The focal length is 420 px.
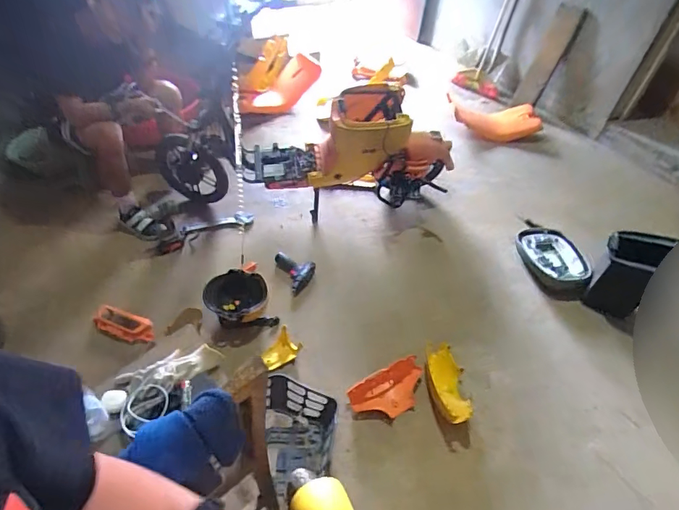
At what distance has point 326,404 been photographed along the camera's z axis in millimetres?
1455

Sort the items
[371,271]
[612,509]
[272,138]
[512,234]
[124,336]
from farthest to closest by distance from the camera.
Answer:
[272,138] → [512,234] → [371,271] → [124,336] → [612,509]

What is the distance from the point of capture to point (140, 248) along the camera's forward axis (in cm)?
201.5

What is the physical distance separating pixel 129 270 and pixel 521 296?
1.814 metres

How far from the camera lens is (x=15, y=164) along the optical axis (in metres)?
2.224

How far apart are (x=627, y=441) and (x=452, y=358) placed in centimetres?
69.6

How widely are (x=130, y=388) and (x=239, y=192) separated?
1.263 m

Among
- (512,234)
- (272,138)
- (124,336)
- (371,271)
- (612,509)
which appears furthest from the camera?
(272,138)

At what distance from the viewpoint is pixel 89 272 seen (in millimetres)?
1995

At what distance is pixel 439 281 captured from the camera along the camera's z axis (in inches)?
71.88

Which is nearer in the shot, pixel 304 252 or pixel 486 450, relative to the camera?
pixel 486 450

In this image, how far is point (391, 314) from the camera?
1718 mm

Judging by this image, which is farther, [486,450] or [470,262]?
[470,262]

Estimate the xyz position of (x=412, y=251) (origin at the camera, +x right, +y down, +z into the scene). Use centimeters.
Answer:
(33.5, -1.8, 193.5)

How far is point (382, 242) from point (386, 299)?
48.6 cm

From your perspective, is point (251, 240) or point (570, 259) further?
point (251, 240)

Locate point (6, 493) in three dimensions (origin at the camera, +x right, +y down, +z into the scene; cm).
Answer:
(-20.2, 14.5, 25.6)

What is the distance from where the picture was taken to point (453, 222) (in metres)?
2.130

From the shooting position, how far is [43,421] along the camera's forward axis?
1.156 ft

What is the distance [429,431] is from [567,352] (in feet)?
2.598

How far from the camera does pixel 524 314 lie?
6.021ft

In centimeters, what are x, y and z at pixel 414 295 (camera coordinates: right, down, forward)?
(31.3, 17.1, 175.5)

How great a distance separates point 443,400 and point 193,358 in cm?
87.3
